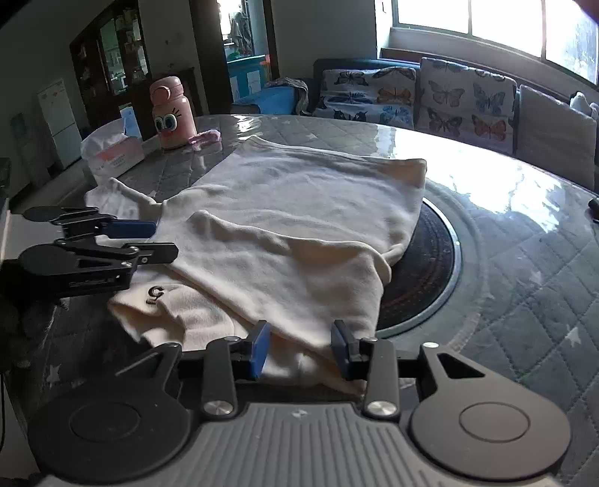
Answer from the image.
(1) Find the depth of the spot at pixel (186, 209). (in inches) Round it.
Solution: 12 inches
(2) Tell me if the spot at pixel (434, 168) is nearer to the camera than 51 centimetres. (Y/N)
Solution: Y
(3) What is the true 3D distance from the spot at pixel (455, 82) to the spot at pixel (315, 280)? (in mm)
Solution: 1658 millimetres
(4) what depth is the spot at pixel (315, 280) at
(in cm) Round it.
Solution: 21 centimetres
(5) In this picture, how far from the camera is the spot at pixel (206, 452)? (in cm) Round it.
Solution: 4 centimetres
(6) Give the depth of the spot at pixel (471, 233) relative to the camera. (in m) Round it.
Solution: 0.25 metres
